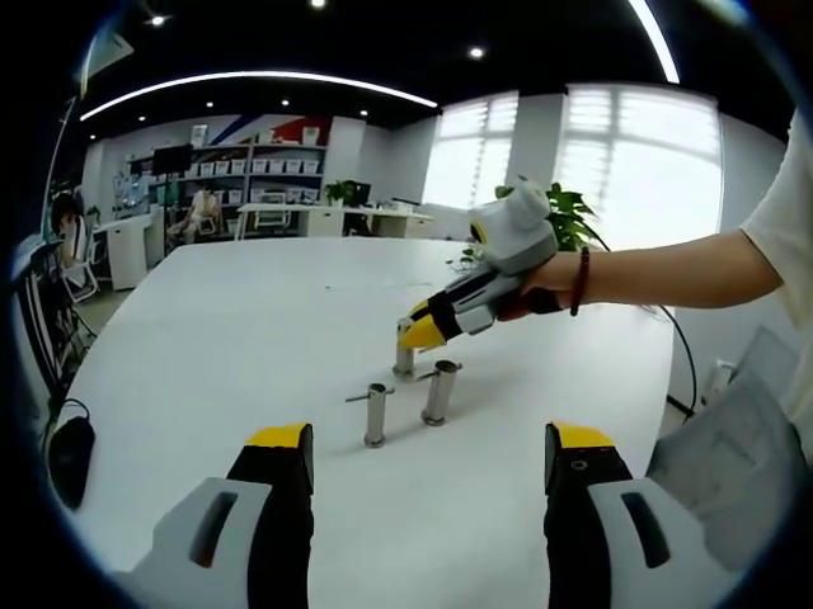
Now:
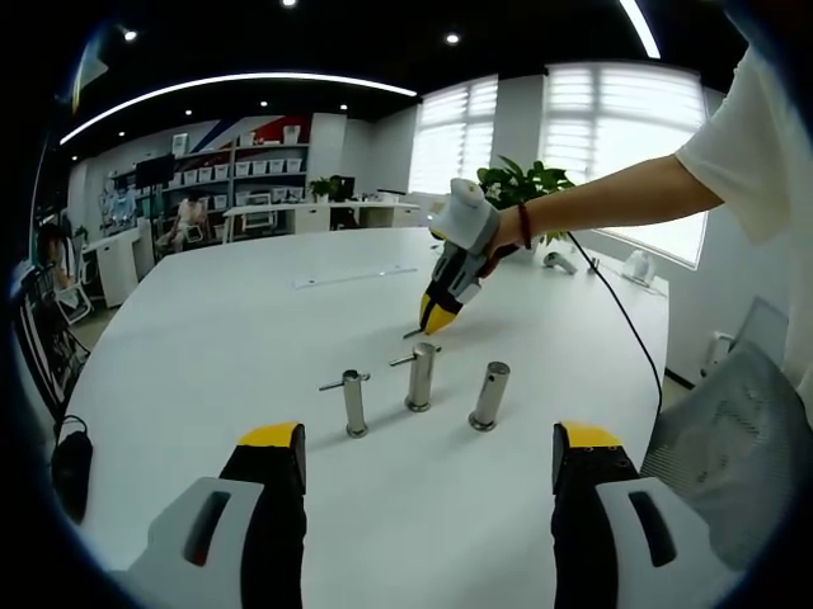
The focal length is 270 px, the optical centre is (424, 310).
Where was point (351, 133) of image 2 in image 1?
[369, 140]
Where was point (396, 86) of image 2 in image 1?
[417, 96]
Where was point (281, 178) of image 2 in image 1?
[297, 178]
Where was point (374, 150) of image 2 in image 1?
[391, 158]
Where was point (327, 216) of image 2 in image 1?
[340, 220]
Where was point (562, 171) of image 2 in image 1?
[579, 195]
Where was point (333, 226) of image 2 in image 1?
[345, 231]
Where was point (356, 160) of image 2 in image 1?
[372, 167]
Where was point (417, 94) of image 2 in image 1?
[437, 105]
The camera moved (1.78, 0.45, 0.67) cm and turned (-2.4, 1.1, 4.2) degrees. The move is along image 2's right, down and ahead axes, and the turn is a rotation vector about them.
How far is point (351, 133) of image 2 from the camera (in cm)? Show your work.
Match in image 1: (369, 140)
Lens distortion: too large to triangulate
Estimated depth ≈ 448.3 cm
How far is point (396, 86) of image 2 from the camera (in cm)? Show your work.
Match in image 1: (417, 96)
Lens distortion: too large to triangulate
Estimated depth ≈ 301.8 cm
